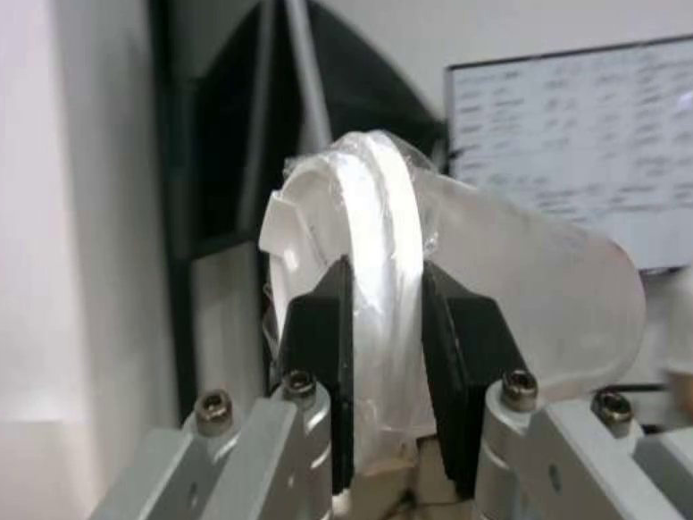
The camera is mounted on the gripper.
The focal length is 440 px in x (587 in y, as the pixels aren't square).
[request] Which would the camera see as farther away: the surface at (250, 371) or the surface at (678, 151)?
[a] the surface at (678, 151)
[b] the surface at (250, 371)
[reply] a
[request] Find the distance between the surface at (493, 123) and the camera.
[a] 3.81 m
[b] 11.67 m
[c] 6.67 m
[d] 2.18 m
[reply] d
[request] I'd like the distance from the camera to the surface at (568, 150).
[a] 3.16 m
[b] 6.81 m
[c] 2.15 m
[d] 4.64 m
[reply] c
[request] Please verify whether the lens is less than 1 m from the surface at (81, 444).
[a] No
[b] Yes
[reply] b
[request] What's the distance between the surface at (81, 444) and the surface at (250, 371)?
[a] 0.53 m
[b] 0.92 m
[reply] a
